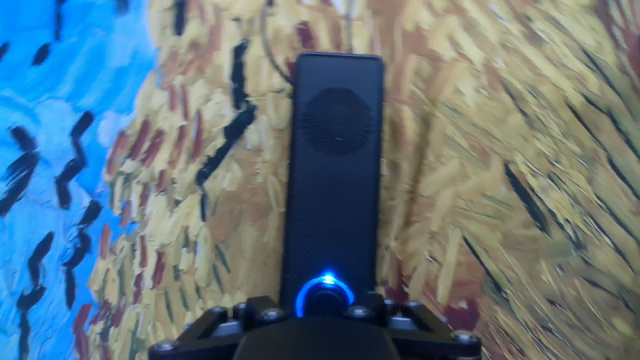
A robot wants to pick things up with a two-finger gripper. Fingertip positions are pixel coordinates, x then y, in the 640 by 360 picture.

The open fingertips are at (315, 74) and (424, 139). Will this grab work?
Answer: No

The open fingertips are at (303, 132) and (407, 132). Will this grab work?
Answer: No

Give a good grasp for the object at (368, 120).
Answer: [[271, 174], [390, 182]]

